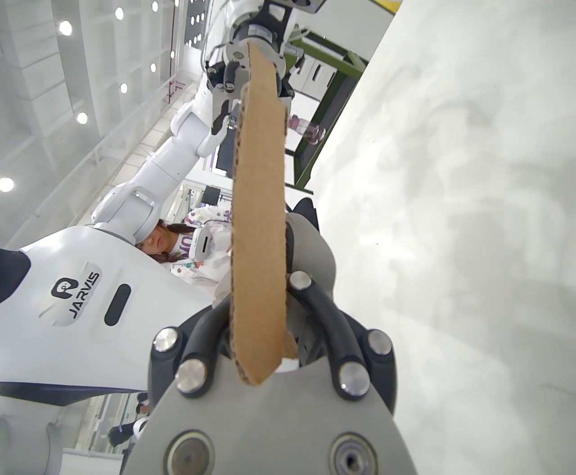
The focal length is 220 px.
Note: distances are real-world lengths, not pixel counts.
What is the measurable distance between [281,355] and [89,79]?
6.107 m

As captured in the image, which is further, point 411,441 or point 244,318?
point 411,441

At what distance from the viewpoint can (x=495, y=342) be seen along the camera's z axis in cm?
18.1

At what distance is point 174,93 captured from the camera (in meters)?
6.190

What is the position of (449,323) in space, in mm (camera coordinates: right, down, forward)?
(193, 109, 228)

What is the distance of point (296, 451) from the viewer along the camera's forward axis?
0.146 ft

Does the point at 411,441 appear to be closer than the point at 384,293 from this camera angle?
Yes

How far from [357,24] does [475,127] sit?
1631 mm

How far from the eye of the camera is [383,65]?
43.4 cm

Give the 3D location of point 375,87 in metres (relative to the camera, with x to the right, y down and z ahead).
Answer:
(0.210, -0.310, 0.451)

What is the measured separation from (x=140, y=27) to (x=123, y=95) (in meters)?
1.602

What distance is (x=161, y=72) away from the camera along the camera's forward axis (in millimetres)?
5792

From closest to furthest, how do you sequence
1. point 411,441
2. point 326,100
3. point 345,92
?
point 411,441, point 345,92, point 326,100

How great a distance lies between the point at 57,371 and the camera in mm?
269

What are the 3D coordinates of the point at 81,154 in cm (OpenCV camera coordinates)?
(-418.5, -154.1, 429.4)

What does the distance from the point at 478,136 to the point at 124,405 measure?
20.084 feet

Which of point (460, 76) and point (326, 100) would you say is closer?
point (460, 76)

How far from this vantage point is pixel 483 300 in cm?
20.0

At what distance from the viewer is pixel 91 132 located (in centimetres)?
437.0

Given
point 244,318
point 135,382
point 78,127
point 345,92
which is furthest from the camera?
point 78,127

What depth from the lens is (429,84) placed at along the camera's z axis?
312mm

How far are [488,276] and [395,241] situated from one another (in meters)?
0.138

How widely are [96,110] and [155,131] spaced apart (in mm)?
1605
